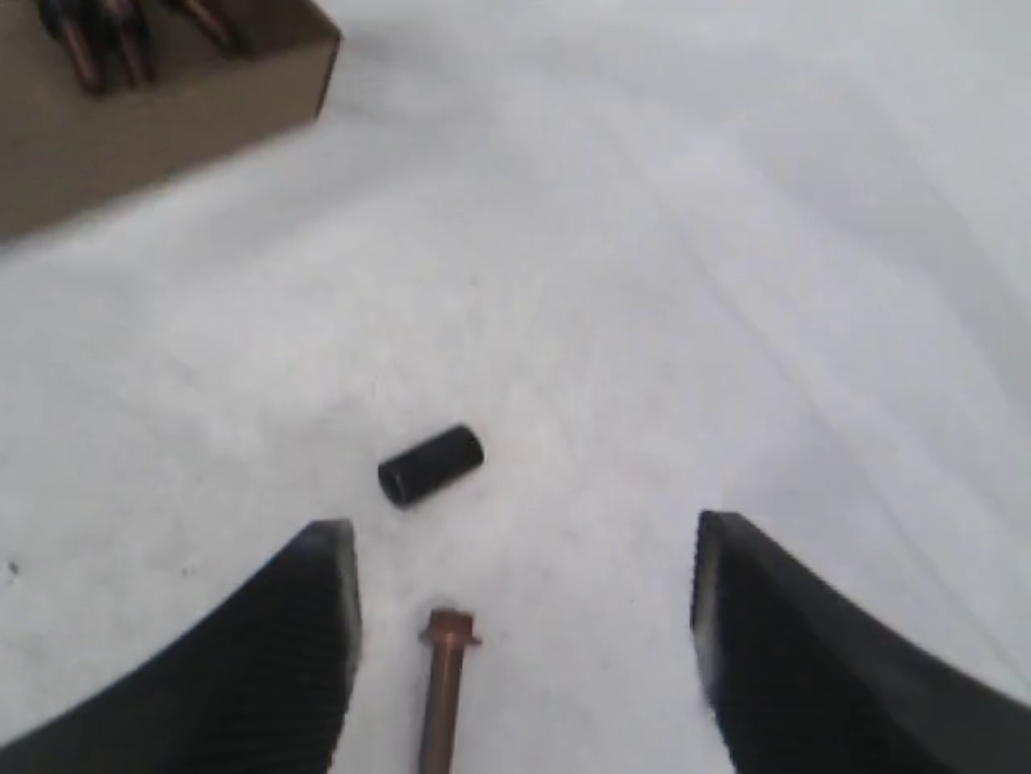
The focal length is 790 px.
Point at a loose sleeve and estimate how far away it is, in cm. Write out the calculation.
Position in the image: (430, 465)
Edges: (384, 491), (478, 438)
Size in the image = sqrt((478 - 384)^2 + (491 - 438)^2) = 108 px
Real size ≈ 4.3 cm
Depth = focal length * real size / size in the image = 790 * 4.3 / 108 = 31.5 cm
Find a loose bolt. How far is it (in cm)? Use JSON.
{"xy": [447, 695], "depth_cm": 26.0}
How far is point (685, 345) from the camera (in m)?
0.387
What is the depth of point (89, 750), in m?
0.064
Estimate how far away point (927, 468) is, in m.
0.424
